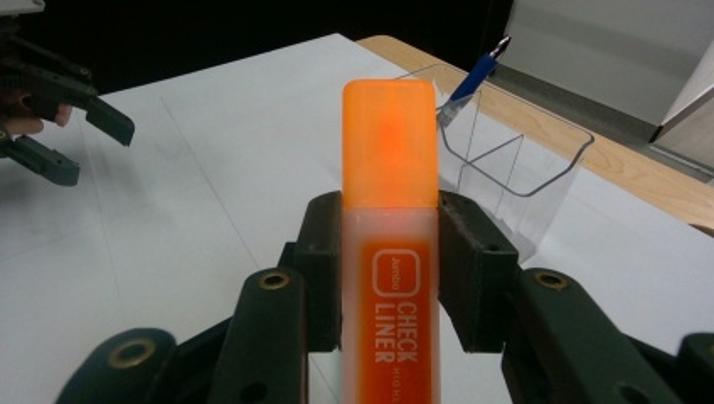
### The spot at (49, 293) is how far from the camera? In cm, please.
approx. 26.1 cm

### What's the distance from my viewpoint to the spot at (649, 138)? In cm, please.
approx. 138.3 cm

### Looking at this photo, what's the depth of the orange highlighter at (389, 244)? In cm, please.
approx. 8.2 cm

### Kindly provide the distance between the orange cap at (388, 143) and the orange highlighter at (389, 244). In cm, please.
approx. 2.3 cm

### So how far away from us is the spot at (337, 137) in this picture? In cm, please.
approx. 39.4 cm

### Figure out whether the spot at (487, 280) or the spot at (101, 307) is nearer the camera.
the spot at (487, 280)

